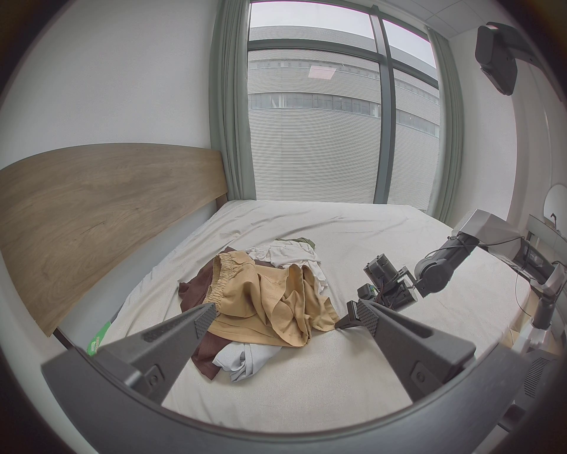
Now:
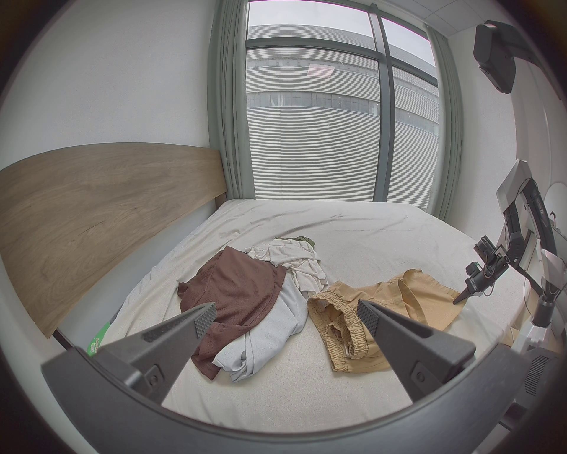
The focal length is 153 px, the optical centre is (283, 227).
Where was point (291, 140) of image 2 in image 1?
[292, 141]
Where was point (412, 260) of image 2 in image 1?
[412, 262]
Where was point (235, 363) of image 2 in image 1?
[234, 363]
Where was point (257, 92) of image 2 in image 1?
[259, 94]
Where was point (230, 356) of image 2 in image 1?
[230, 356]
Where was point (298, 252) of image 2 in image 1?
[298, 254]
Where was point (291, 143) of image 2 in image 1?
[292, 144]
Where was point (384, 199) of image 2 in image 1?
[385, 201]
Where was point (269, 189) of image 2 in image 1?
[270, 190]
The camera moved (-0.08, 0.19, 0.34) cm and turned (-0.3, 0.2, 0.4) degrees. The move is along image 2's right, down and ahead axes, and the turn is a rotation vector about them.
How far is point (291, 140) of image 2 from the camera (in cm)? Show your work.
Match in image 1: (292, 141)
Lens distortion: too large to triangulate
Depth by eye ≈ 133.8 cm
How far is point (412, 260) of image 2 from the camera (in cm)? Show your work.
Match in image 1: (412, 262)
Lens distortion: too large to triangulate
Depth by eye ≈ 52.6 cm
